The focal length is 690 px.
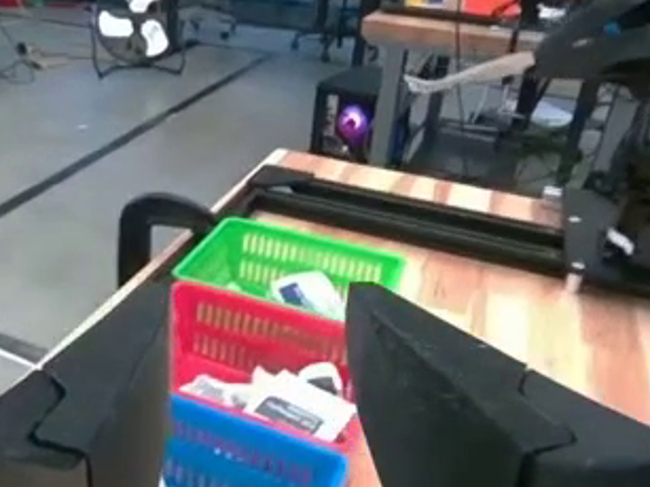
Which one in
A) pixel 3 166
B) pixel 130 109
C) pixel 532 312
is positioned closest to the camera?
pixel 532 312

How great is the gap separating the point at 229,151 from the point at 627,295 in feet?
8.931

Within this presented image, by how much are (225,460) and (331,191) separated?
17.00 inches

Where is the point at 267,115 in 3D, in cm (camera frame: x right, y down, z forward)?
(-32.4, -71.3, 379.5)

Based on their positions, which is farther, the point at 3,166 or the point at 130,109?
the point at 130,109

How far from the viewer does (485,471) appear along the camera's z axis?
0.070m

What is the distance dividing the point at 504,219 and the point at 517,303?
136 mm

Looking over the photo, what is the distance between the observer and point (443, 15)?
6.287ft

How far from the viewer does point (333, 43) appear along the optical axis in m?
5.122

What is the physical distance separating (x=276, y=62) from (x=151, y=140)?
1.879 meters

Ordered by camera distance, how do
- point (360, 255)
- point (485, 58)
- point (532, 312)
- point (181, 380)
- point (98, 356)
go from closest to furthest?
point (98, 356) < point (181, 380) < point (360, 255) < point (532, 312) < point (485, 58)

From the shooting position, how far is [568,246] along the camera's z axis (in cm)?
69.1

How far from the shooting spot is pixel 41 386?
0.067 m

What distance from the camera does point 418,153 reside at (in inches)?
108.74

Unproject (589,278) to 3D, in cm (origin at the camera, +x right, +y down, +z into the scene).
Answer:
(23.0, 2.9, 66.3)

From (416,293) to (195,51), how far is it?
458.8 centimetres

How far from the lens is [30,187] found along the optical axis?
264.5 cm

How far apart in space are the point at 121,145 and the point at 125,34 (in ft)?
4.625

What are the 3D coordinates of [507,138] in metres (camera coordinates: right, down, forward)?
(0.739, -0.441, 3.004)

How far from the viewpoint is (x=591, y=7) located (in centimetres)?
32.1

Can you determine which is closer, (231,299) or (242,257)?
(231,299)

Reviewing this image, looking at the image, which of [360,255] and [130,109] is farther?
[130,109]

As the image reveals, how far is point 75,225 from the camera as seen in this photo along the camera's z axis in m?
2.422
